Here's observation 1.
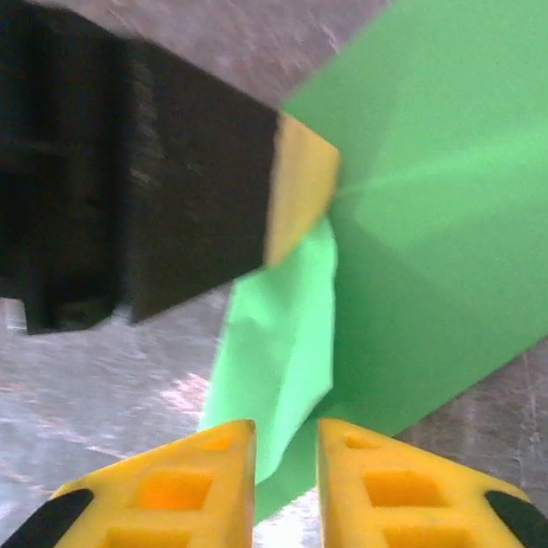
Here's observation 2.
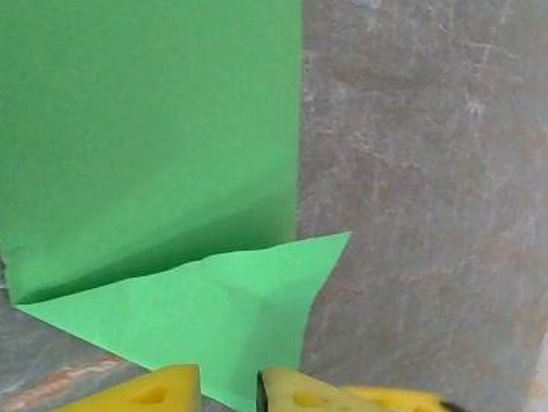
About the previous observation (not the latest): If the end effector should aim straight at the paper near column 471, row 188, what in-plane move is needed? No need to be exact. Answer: right by 5 centimeters, up by 4 centimeters
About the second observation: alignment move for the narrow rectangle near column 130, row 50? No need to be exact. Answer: left by 2 centimeters, up by 4 centimeters
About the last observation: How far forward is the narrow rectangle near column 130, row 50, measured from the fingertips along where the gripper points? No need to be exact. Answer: 7 centimeters
